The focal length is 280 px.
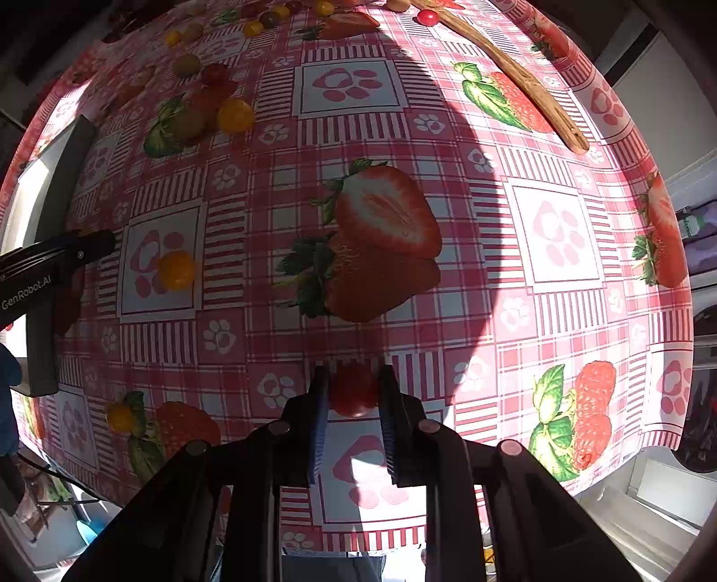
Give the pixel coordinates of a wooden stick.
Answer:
[515,75]

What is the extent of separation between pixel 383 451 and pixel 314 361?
0.188 feet

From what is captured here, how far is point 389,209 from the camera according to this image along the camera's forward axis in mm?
137

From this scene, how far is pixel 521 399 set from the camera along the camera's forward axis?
124mm

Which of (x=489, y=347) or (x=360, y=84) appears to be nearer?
(x=489, y=347)

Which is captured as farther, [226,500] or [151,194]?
[151,194]

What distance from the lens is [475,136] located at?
0.142 metres

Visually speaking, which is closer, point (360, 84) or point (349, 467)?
point (349, 467)

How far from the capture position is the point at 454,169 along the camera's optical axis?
0.139 m

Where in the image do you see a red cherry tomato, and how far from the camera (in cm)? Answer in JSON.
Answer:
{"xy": [353, 389], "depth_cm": 11.6}

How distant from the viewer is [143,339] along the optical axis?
0.435 feet

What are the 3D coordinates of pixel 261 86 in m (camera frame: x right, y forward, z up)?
(-0.068, 0.151, 0.166)

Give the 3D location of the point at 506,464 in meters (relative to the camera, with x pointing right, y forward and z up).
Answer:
(0.043, 0.059, -0.044)

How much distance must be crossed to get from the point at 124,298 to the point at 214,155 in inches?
4.38

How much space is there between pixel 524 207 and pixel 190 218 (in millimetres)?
203

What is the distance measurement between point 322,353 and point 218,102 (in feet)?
0.663

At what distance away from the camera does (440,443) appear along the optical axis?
0.069 meters

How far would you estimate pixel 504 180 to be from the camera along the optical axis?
0.454 feet

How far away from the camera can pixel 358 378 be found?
0.118 metres
